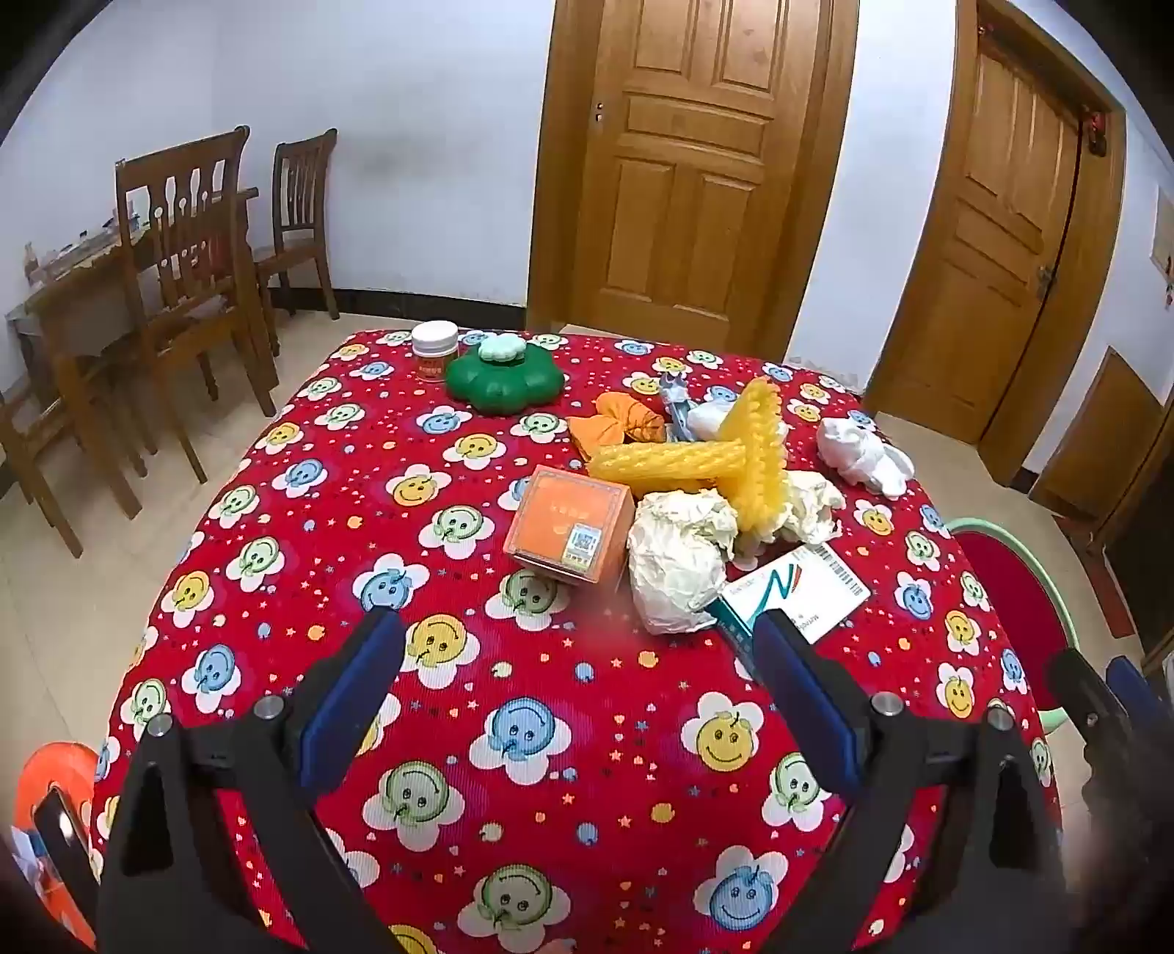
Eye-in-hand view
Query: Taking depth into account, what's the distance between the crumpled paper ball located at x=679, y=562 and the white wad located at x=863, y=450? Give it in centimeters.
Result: 20.7 cm
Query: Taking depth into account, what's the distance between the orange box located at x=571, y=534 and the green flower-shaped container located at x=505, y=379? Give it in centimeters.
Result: 18.6 cm
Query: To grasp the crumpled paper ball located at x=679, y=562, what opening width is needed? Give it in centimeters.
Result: 4.3 cm
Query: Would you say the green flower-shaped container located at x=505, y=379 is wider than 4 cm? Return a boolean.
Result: true
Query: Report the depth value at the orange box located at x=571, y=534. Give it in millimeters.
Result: 186 mm
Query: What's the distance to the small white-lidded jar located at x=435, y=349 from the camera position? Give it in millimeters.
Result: 347 mm
